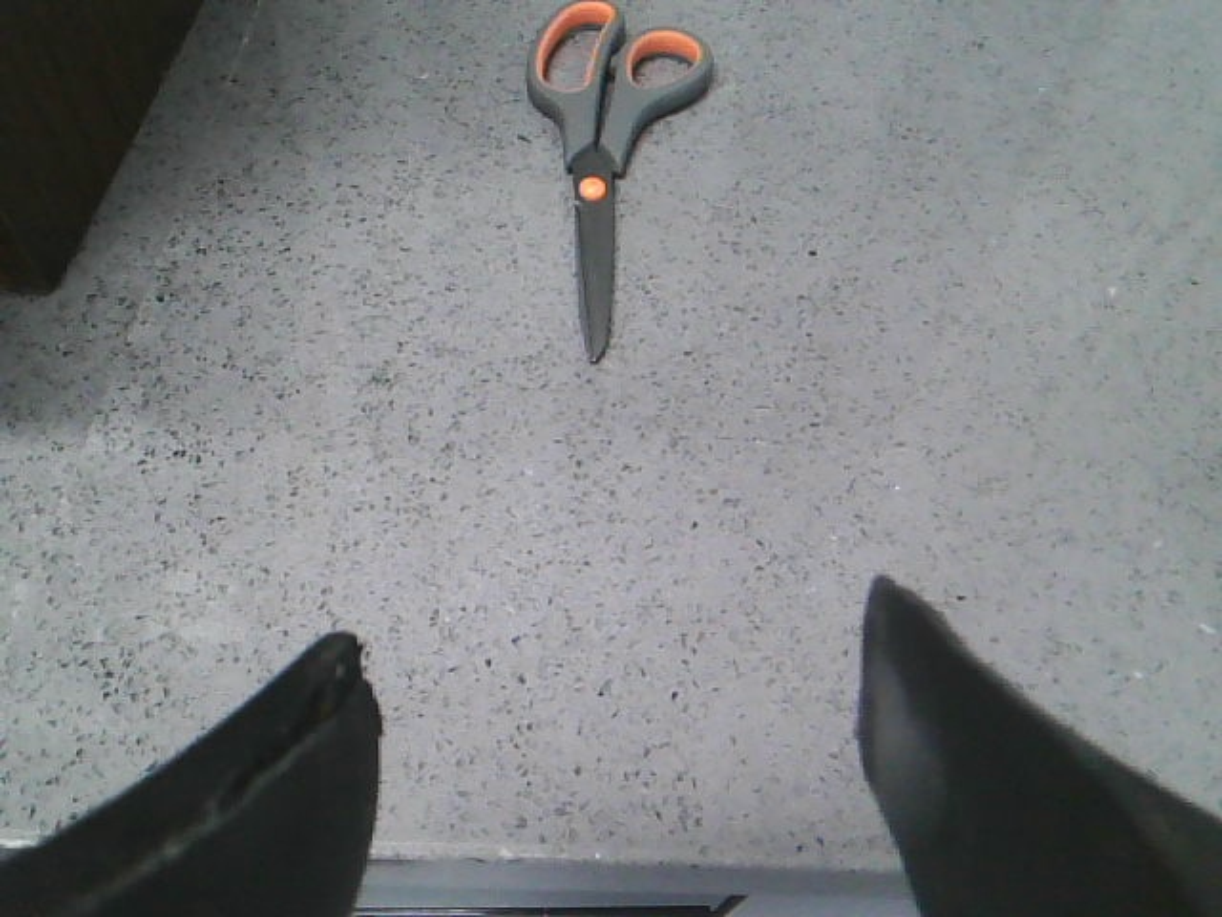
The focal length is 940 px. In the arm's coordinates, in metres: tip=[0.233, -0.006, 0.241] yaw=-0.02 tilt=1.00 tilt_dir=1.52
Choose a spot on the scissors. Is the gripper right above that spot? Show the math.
Scissors: at (606, 144)
Going straight down, the gripper lands at: (600, 911)
Gap right in the image ≈ 0.003 m
Gap up in the image ≈ 0.273 m
Image right, in the arm's axes = (cos(yaw), sin(yaw)) = (cos(-0.02), sin(-0.02)) = (1.000, -0.020)
Image up, in the arm's axes = (-sin(yaw), cos(yaw)) = (0.020, 1.000)
Move = gap right · image right + gap up · image up = 0.003 · (1.000, -0.020) + 0.273 · (0.020, 1.000) = (0.008, 0.273) m
New position = tip + move = (0.233, -0.006) + (0.008, 0.273) = (0.241, 0.267) m
Distance to move = √(0.008² + 0.273²) = 0.273 m
Lined up (within 0.02 m)? 0.273 ≥ 0.02, so no
